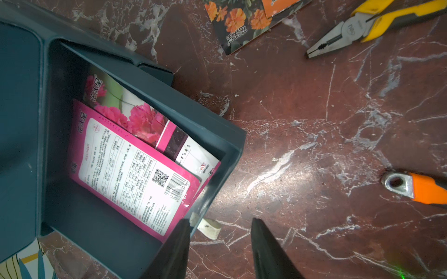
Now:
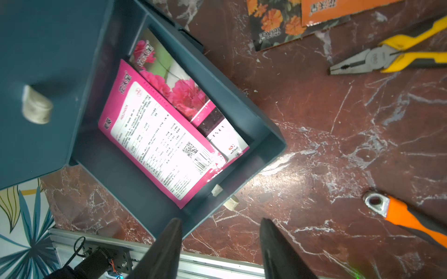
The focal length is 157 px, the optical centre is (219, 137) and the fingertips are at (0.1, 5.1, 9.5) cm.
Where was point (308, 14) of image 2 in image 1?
[270, 4]
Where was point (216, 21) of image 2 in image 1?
[180, 36]
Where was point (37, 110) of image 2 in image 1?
out of view
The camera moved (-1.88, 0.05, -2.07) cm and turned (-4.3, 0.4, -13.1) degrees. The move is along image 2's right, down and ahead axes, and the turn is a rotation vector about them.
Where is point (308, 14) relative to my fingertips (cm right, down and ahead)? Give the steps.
Match in image 1: (270, 4)
Lens distortion: small
Corrected for the turn = (270, 4) rotated by (4.3, -0.4, 13.1) degrees = (304, -1)
Parallax in y = -1 - 14 = -15 px
Pixels from centre = -1 - 137 = -138 px
Depth = (focal length · move down - pixels from centre · move ahead) / parallax = (157 · 0.05 - (-138) · (-2.07)) / (-15) = (7.85 - 285.66) / (-15) = -277.81 / (-15) = 18.5 cm
Right of the camera ≈ 10.5 cm
Down from the camera ≈ -13.5 cm
Offset = (right, down, depth) - fingertips = (10.5, -13.5, 18.5) - (0.1, 5.1, 9.5) = (10.4, -18.6, 9.0) cm
If I closed now, would that point be between the fingertips? no
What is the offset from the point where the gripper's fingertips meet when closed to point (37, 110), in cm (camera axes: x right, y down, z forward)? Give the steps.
Match in image 1: out of view, so can't triangulate
Estimated depth ≈ 10.4 cm
Right of the camera = (x - centre x) · depth / focal length = (37 - 219) · 10.4 / 157 = -12.1 cm
Down from the camera = (y - centre y) · depth / focal length = (110 - 137) · 10.4 / 157 = -1.8 cm
Offset = (right, down, depth) - fingertips = (-12.1, -1.8, 10.4) - (0.1, 5.1, 9.5) = (-12.2, -6.9, 0.9) cm
If I closed now, would that point be between the fingertips? no
